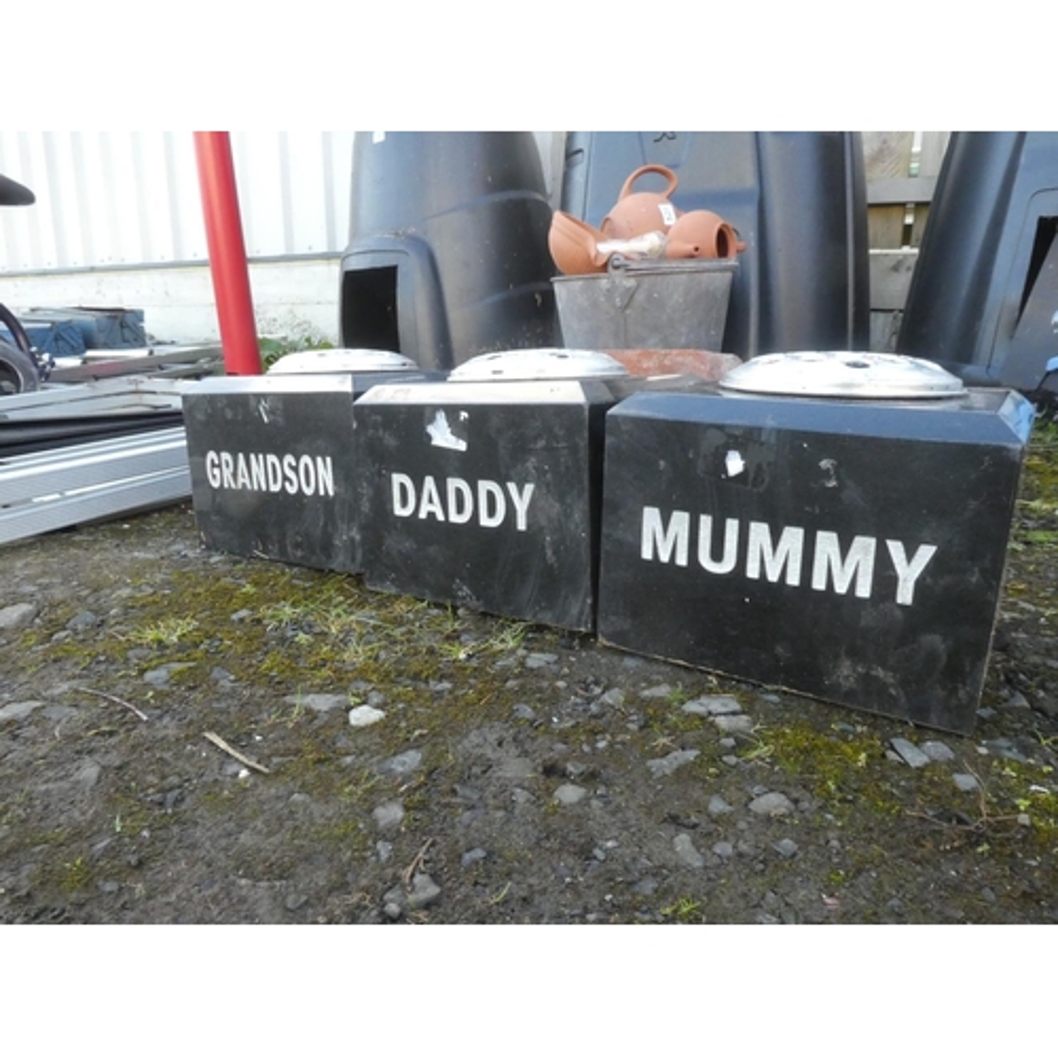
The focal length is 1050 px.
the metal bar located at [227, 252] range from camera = 1.8 m
